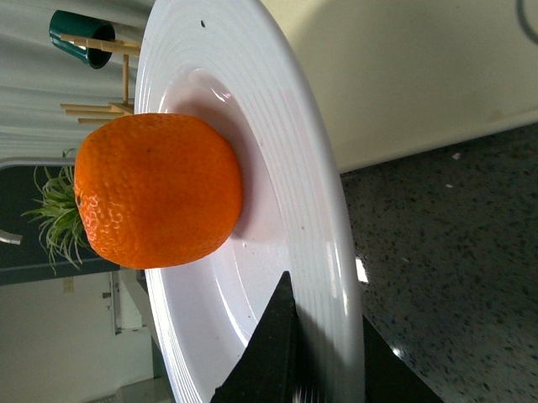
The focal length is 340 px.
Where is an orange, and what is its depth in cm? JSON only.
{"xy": [160, 188], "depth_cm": 12.7}
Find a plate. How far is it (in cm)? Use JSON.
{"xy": [217, 63], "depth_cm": 10.4}
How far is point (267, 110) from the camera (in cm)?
7.5
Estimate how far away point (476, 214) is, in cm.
13.8
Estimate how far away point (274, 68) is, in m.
0.069
